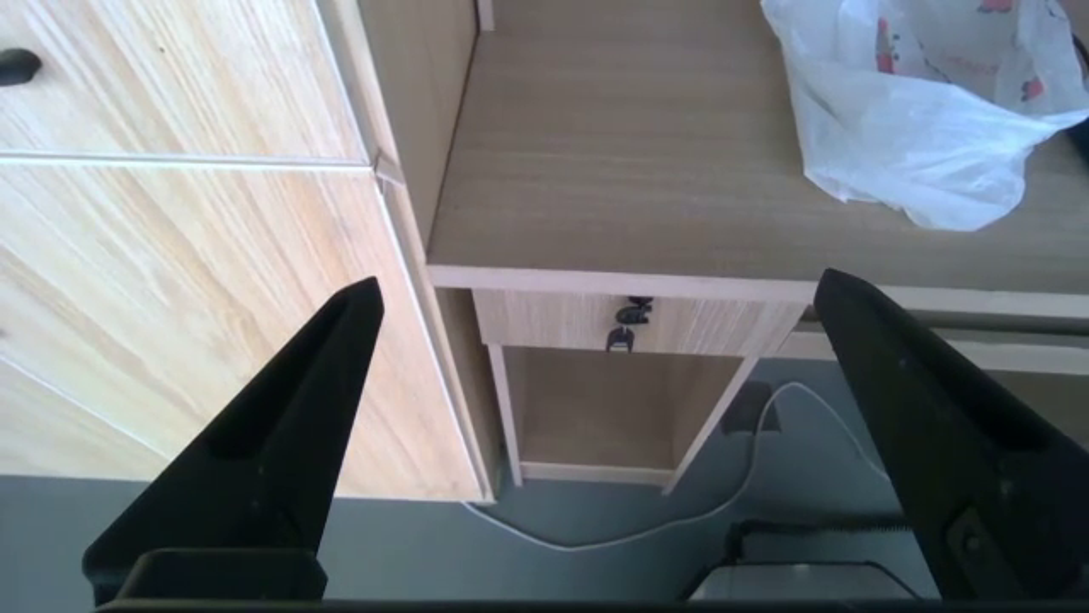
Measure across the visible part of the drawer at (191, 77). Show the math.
True span: about 15.7 cm
Endpoints: (36, 74), (339, 81)
Span in pixels = sqrt((339 - 36)^2 + (81 - 74)^2) = 303 px
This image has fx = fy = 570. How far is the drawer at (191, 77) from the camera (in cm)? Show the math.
Distance = focal length * true span / span in pixels = 570 * 15.7 / 303 = 29.5 cm
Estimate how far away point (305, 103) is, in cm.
29.6
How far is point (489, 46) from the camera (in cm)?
57.8
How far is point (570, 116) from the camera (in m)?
0.518
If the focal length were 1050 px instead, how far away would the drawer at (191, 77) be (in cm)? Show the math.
Distance = focal length * true span / span in pixels = 1050 * 15.7 / 303 = 54.4 cm
